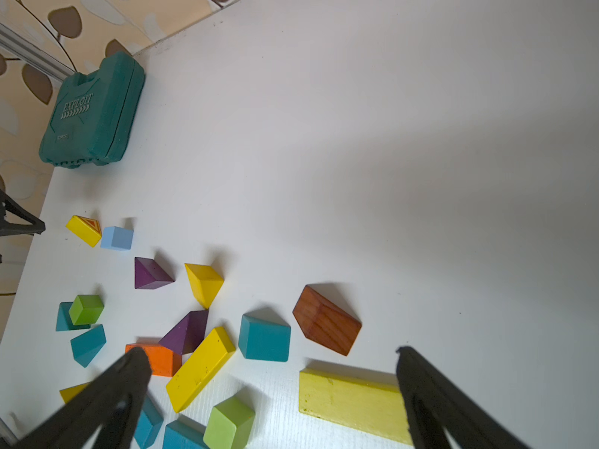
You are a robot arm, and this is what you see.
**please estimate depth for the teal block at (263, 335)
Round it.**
Depth: 0.23 meters.

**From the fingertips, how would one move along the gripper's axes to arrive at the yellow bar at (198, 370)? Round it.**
Roughly 0.07 meters left, 0.16 meters down and 0.11 meters forward.

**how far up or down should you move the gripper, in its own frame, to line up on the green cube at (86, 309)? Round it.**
For the arm to point straight at the green cube at (86, 309), its up/down shift in gripper coordinates is 0.18 meters down.

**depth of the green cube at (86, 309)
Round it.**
About 0.37 meters from the camera.

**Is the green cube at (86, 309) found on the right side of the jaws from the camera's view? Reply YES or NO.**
NO

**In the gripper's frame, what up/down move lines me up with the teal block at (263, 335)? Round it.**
The gripper's vertical error to the teal block at (263, 335), expressed in its own frame, is 0.10 meters down.

